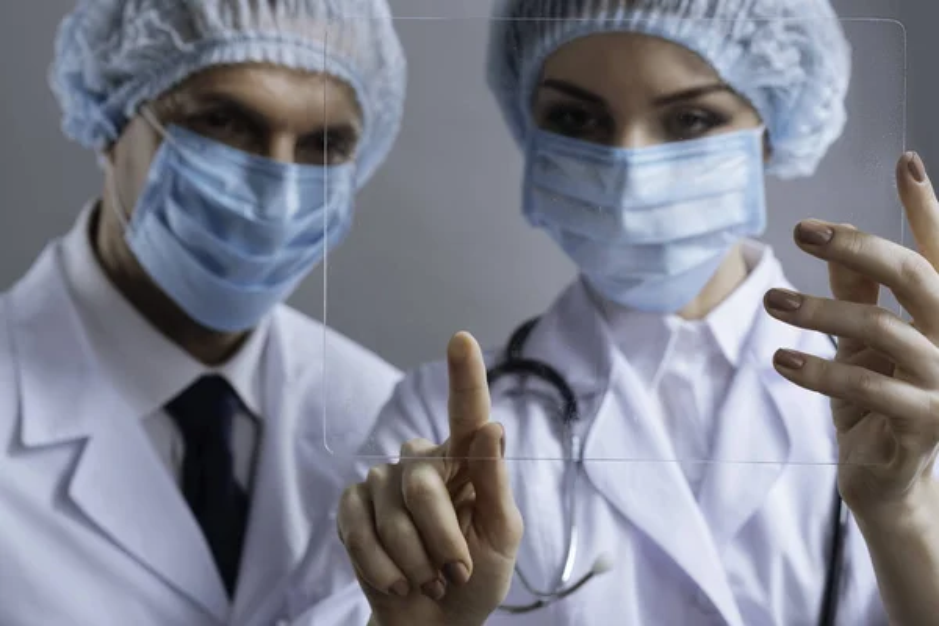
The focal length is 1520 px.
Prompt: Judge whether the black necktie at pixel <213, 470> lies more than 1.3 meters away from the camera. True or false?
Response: false

